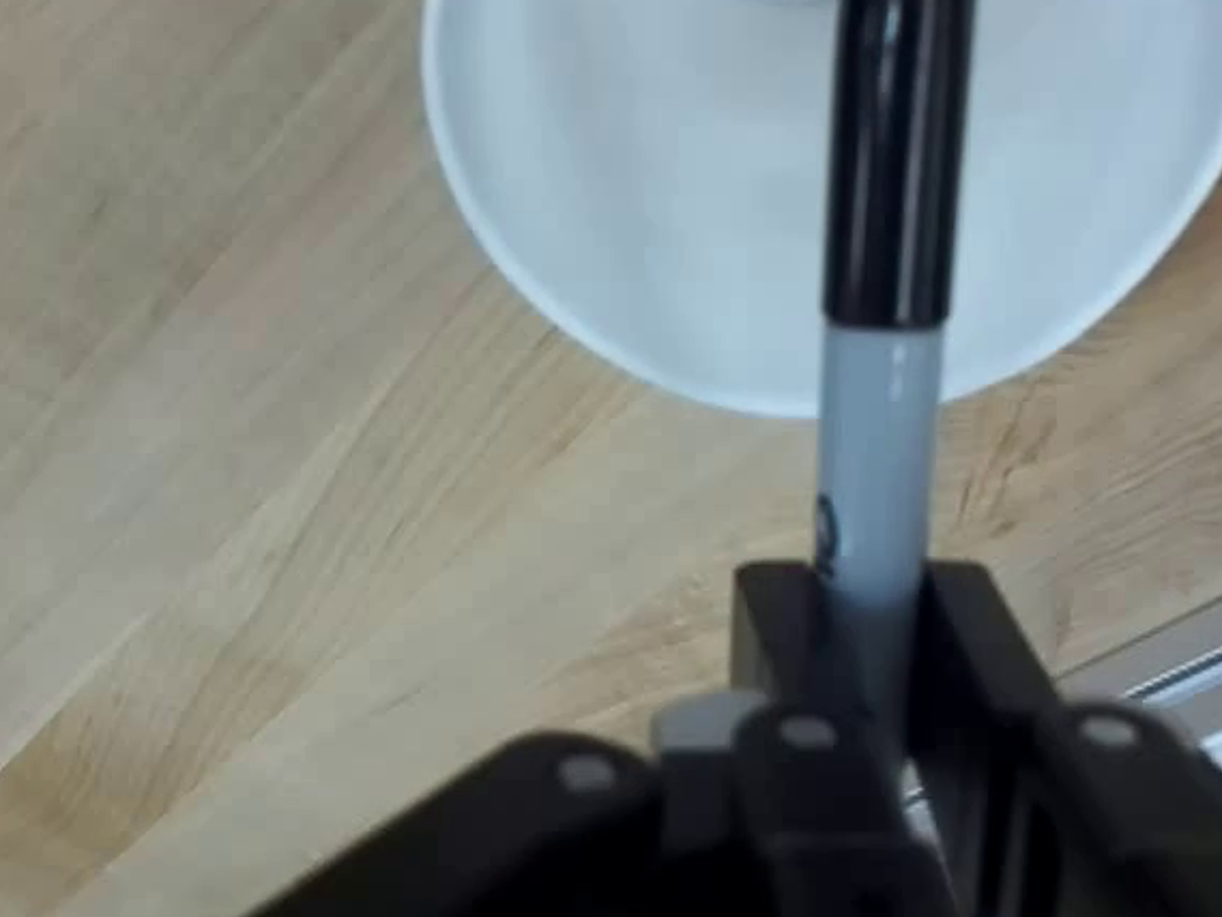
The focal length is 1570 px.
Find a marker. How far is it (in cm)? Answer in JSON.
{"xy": [905, 18], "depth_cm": 14.4}
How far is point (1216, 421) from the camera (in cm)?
32.7
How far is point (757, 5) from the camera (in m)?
0.270
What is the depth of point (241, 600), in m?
0.383
